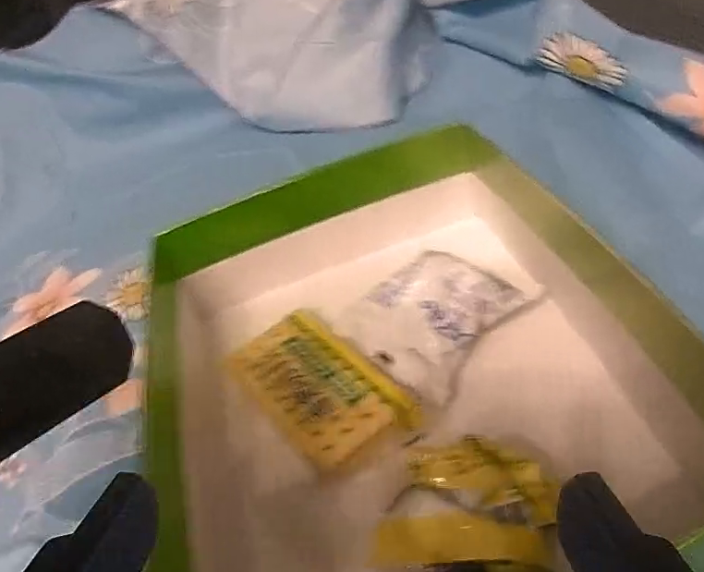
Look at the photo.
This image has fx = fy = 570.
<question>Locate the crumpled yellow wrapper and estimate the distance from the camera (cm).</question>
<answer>(467, 523), 16.6 cm</answer>
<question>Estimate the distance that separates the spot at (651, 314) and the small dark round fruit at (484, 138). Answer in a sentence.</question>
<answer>I'd need a view that shows the small dark round fruit, and this one doesn't.</answer>
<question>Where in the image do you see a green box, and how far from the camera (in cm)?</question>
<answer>(166, 394), 23.7 cm</answer>
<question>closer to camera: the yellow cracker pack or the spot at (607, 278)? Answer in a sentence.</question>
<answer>The spot at (607, 278) is in front.</answer>
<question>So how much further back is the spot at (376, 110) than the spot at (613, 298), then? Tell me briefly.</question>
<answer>Roughly 29.2 cm.</answer>
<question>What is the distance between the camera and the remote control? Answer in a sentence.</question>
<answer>I can't spot any remote control.</answer>
